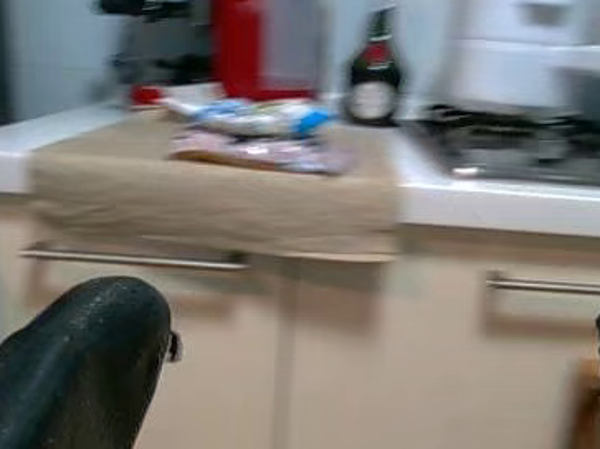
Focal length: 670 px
For this image, determine the depth of point (x=83, y=350).
Around 0.076m
What's the distance from my viewpoint to point (x=334, y=207)?
Around 0.544m
the depth at point (x=291, y=446)?
Around 0.654m
Estimate the distance between the camera and point (x=443, y=362).
Around 0.616m
Please report the distance between the lens and point (x=275, y=301).
Around 0.608m
What distance is point (x=559, y=443) from the camera at?
Around 0.631m
